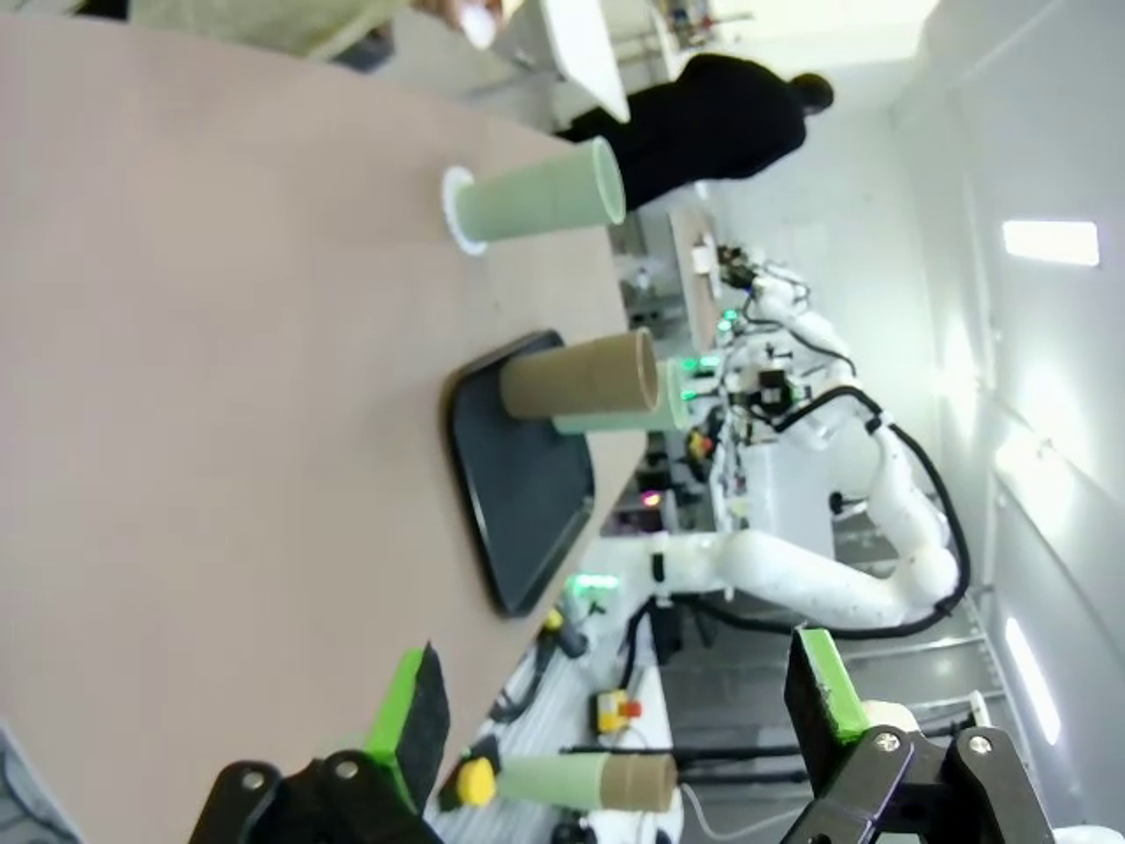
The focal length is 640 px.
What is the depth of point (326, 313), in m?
0.436
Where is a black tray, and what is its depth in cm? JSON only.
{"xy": [524, 475], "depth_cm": 72.2}
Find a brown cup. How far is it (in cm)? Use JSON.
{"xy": [610, 373], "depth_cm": 63.0}
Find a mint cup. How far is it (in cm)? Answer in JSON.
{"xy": [565, 192], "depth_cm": 58.8}
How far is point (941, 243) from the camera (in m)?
4.265
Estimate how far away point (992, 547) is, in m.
4.055
